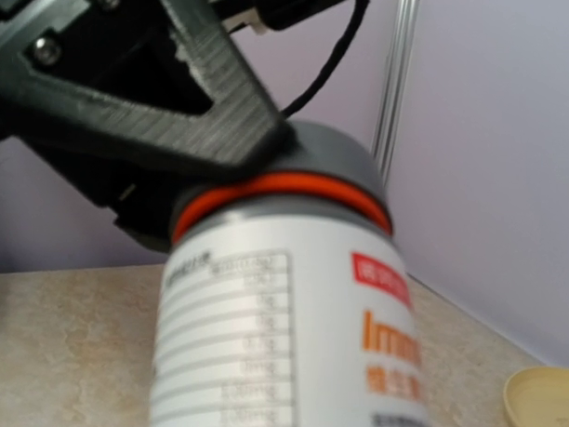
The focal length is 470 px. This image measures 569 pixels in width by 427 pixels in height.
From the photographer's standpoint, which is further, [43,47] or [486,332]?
[486,332]

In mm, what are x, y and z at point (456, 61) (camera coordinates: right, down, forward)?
(303, -266, 784)

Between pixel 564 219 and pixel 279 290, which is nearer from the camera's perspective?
pixel 279 290

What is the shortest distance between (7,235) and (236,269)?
2.375ft

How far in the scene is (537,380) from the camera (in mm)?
536

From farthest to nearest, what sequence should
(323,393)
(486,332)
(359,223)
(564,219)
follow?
(486,332) > (564,219) > (359,223) > (323,393)

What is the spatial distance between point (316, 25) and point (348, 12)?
2.87 inches

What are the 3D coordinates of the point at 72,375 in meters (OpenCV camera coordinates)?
(-0.225, 0.172, 0.463)

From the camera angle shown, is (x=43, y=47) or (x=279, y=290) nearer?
(x=279, y=290)

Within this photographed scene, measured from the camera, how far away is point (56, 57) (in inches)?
4.13

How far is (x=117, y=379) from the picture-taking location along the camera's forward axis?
18.65 inches

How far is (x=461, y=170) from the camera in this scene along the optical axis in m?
0.783

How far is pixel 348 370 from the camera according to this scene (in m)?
0.066

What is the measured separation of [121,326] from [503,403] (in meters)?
0.462

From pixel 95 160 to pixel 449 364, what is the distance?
0.561 meters

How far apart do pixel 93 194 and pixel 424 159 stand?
78.8 centimetres

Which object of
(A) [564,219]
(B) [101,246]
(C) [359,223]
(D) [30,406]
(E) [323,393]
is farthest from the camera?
(B) [101,246]

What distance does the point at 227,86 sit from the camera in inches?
3.65

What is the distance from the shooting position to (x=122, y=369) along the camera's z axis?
1.607 ft

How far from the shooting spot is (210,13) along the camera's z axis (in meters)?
0.101

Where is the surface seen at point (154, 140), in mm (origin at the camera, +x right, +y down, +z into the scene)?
(-25, -14, 90)

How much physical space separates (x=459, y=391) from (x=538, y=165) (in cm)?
35.0

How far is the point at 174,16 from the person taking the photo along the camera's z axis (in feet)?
0.330
